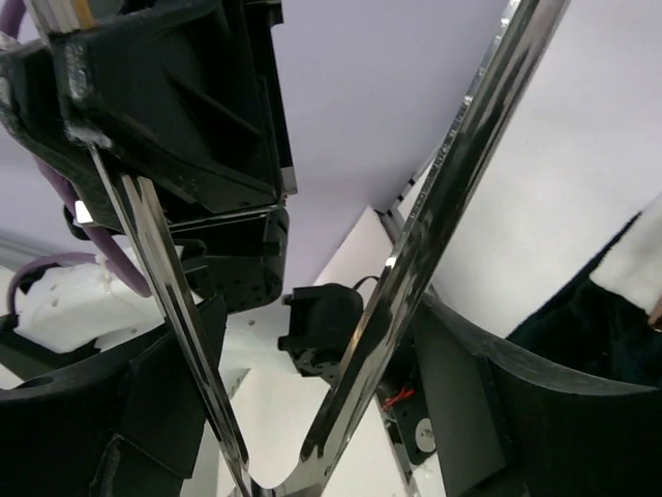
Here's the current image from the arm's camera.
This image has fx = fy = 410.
the point at (426,412) depth estimate: 15.3 in
camera range to the point at (495,206): 16.4 in
estimated depth of the point at (475,445): 3.5 in
camera-to-point at (381,229) distance: 23.5 in
measured depth of the point at (596,207): 12.4 in
range the point at (381,229) to the point at (596,207): 12.3 in
depth at the point at (71,413): 2.5 in
the point at (156,376) depth from viewpoint: 3.6 in
